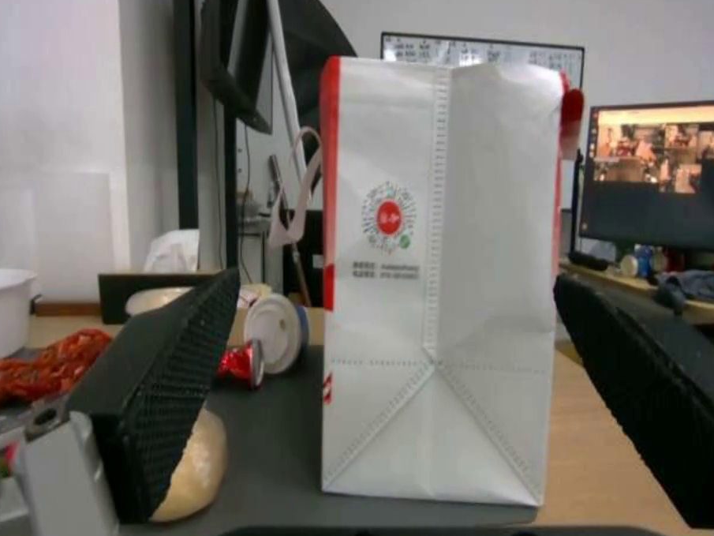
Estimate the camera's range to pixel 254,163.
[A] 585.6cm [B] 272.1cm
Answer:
[B] 272.1cm
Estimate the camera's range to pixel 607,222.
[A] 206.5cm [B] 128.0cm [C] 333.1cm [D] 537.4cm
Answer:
[B] 128.0cm
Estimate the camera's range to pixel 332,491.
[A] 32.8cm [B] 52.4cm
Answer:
[A] 32.8cm
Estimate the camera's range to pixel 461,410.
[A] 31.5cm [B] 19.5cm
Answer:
[A] 31.5cm
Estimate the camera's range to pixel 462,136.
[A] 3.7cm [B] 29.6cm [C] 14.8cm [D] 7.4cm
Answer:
[B] 29.6cm
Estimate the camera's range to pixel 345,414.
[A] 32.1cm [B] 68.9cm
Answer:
[A] 32.1cm
